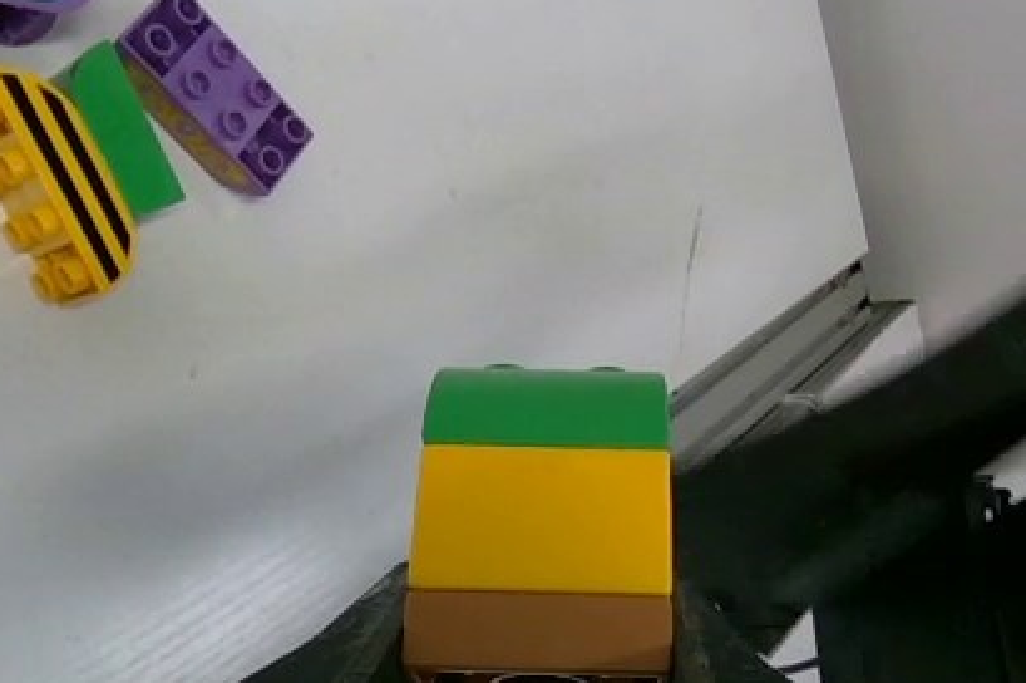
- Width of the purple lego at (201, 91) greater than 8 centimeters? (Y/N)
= N
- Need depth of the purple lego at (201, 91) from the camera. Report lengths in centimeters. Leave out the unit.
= 31.4
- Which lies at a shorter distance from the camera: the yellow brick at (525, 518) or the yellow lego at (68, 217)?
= yellow brick
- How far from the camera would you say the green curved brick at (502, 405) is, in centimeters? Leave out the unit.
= 13.0
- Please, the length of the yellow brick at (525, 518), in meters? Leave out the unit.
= 0.031
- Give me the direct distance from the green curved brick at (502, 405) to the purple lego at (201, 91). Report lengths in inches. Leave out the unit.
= 9.6
